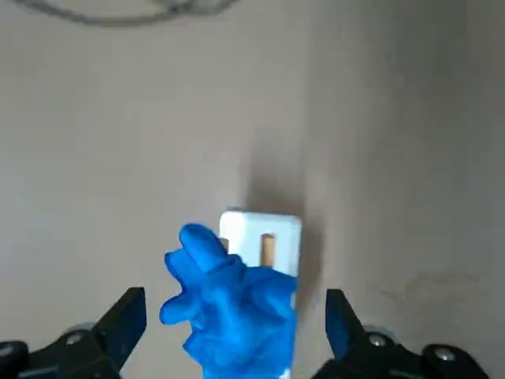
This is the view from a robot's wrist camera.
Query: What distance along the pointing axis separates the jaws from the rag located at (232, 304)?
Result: The axial distance from the jaws to the rag located at (232, 304) is 8.8 centimetres.
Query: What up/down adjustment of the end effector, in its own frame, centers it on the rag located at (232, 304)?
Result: In the gripper's frame, the vertical correction needed to align with the rag located at (232, 304) is 5.1 centimetres down.
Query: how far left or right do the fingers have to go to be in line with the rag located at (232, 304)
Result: Taken left-right from the claw, the rag located at (232, 304) is located 1.1 centimetres to the left.
